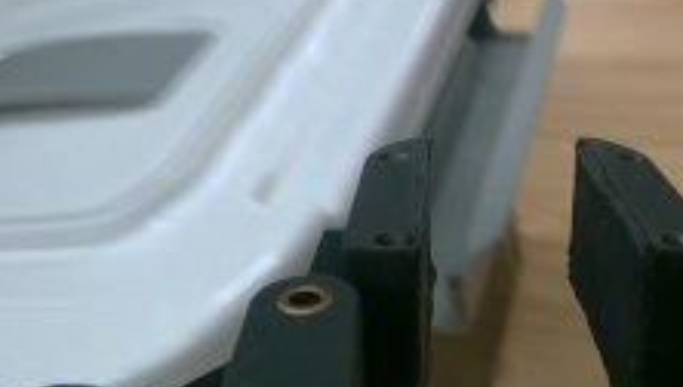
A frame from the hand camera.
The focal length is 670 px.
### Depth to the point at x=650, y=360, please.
7.3 centimetres

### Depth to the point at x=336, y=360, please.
6.3 centimetres

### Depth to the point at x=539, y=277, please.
23.6 centimetres

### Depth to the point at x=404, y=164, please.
9.4 centimetres

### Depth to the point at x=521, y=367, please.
21.6 centimetres

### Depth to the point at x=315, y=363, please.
6.3 centimetres

